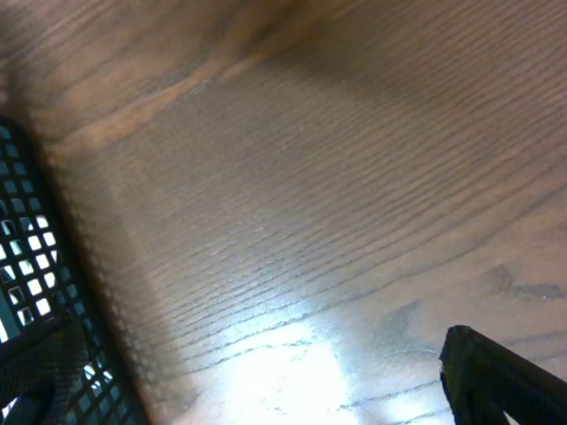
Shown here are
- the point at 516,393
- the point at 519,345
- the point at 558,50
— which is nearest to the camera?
the point at 516,393

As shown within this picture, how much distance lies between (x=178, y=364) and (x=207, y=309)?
0.046m

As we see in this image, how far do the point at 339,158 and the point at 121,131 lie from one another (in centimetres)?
14.4

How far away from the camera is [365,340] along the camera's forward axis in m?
0.251

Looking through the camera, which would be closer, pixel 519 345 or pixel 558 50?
pixel 558 50

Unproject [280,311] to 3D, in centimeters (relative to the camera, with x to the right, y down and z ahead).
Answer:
(-0.2, 6.5, 25.3)

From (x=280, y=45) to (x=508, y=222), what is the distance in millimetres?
174

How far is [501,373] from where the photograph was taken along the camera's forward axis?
0.249 feet

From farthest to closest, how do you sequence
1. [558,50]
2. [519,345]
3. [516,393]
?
[519,345] > [558,50] > [516,393]

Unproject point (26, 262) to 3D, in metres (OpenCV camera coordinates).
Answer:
(-0.149, 0.029, 0.212)

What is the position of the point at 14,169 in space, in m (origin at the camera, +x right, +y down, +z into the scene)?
(-0.169, -0.027, 0.229)

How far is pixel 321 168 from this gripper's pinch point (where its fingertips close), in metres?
0.161

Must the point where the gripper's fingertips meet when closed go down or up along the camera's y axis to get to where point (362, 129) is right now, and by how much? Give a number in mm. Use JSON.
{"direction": "up", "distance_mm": 85}

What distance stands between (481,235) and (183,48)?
217mm

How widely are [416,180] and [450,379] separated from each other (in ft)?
0.526

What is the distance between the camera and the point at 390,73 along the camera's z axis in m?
0.232

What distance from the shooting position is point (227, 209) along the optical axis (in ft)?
0.813

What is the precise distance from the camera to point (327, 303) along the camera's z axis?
250mm

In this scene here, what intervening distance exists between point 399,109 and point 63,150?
0.221m

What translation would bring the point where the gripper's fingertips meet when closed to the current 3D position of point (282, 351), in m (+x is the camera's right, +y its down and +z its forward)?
(0.005, 0.058, 0.161)

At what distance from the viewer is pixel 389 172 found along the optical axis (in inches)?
9.38

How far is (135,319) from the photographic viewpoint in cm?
26.1

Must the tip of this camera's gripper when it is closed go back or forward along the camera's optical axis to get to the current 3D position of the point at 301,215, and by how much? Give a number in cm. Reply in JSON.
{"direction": "forward", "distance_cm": 15.0}

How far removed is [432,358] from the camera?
250 millimetres

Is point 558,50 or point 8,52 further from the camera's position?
point 8,52

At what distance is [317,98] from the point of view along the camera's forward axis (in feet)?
0.775

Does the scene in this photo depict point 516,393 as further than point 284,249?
No
